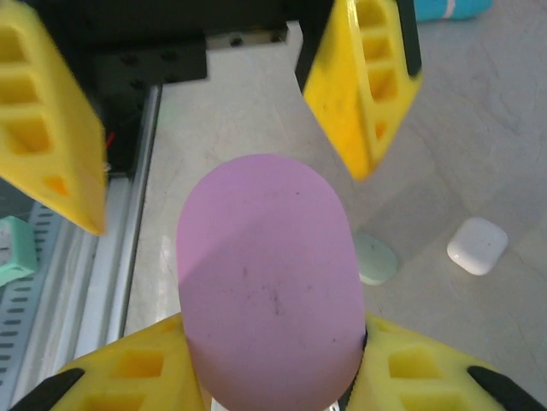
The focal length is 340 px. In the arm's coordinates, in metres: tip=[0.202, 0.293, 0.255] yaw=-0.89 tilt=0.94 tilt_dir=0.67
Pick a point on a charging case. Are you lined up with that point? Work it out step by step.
Charging case: at (267, 282)
Going straight down, the gripper lands at: (274, 333)
Gap right in the picture ≈ -0.002 m
Gap up in the picture ≈ 0.007 m
Picture right, in the arm's axes = (cos(yaw), sin(yaw)) = (cos(-0.89), sin(-0.89)) = (0.629, -0.777)
Picture up, in the arm's axes = (-sin(yaw), cos(yaw)) = (0.777, 0.629)
Move = gap right × picture right + gap up × picture up = -0.002 × (0.629, -0.777) + 0.007 × (0.777, 0.629) = (0.004, 0.006) m
Target = tip + move = (0.202, 0.293) + (0.004, 0.006) = (0.206, 0.299) m
Length of the move = √(0.004² + 0.006²) = 0.007 m
Lined up (within 0.02 m)? 0.007 < 0.02, so yes
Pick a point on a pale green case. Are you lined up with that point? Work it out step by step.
Pale green case: at (373, 259)
Going straight down, the gripper lands at: (274, 333)
Gap right in the picture ≈ 0.100 m
Gap up in the picture ≈ 0.094 m
Picture right, in the arm's axes = (cos(yaw), sin(yaw)) = (cos(-0.89), sin(-0.89)) = (0.629, -0.777)
Picture up, in the arm's axes = (-sin(yaw), cos(yaw)) = (0.777, 0.629)
Move = gap right × picture right + gap up × picture up = 0.100 × (0.629, -0.777) + 0.094 × (0.777, 0.629) = (0.136, -0.019) m
Target = tip + move = (0.202, 0.293) + (0.136, -0.019) = (0.338, 0.274) m
Length of the move = √(0.136² + (-0.019)²) = 0.137 m
Lined up (within 0.02 m)? 0.137 ≥ 0.02, so no
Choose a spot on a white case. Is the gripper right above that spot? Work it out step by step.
White case: at (478, 244)
Going straight down, the gripper lands at: (274, 333)
Gap right in the picture ≈ 0.207 m
Gap up in the picture ≈ 0.110 m
Picture right, in the arm's axes = (cos(yaw), sin(yaw)) = (cos(-0.89), sin(-0.89)) = (0.629, -0.777)
Picture up, in the arm's axes = (-sin(yaw), cos(yaw)) = (0.777, 0.629)
Move = gap right × picture right + gap up × picture up = 0.207 × (0.629, -0.777) + 0.110 × (0.777, 0.629) = (0.216, -0.092) m
Target = tip + move = (0.202, 0.293) + (0.216, -0.092) = (0.418, 0.201) m
Length of the move = √(0.216² + (-0.092)²) = 0.235 m
Lined up (within 0.02 m)? 0.235 ≥ 0.02, so no
